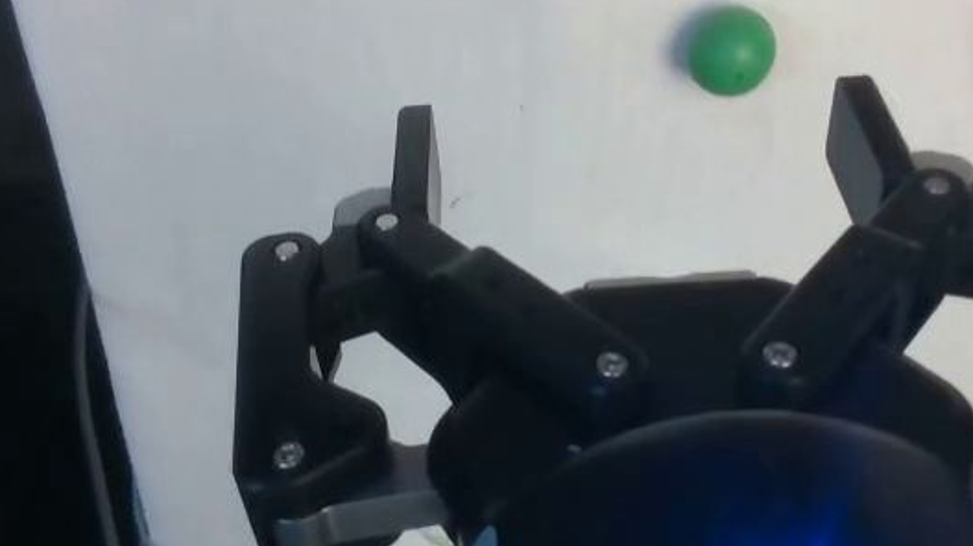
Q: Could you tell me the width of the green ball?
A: Approx. 1.6 in
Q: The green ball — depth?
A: Approx. 21.4 in
